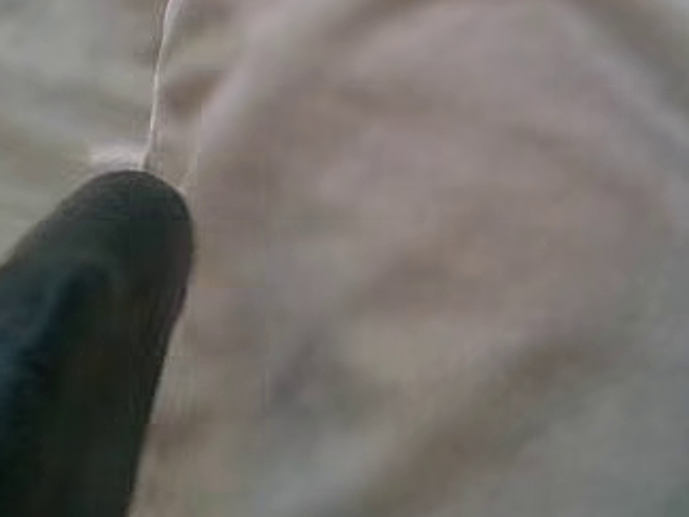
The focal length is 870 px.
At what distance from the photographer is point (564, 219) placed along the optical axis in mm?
120

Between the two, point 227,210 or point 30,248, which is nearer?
point 30,248

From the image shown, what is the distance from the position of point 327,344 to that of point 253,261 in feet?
0.065

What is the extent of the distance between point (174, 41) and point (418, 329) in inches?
3.63

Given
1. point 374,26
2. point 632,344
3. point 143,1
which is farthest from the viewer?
point 143,1

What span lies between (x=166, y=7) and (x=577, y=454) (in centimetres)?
14.7

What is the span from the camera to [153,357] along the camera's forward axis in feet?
0.292

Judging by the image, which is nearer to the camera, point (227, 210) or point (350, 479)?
point (350, 479)

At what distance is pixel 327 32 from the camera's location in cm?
13.8

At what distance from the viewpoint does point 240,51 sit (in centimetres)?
15.1

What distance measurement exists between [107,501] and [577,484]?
0.062m

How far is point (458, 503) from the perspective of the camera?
116 millimetres

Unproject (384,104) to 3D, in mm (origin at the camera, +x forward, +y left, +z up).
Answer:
(131, -6, 24)

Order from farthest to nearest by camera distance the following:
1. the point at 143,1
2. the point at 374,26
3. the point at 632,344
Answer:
the point at 143,1
the point at 374,26
the point at 632,344

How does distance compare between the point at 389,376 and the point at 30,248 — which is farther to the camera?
the point at 389,376

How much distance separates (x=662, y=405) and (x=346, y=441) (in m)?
0.043

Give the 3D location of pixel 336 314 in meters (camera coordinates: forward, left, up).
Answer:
(0.128, 0.001, -0.008)

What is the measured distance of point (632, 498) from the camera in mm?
109

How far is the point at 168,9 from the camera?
199mm

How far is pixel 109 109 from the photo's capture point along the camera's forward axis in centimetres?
19.7

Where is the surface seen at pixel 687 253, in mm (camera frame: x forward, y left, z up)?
(118, -49, 1)

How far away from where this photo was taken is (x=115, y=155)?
0.195 m

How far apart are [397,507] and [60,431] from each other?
6.0cm
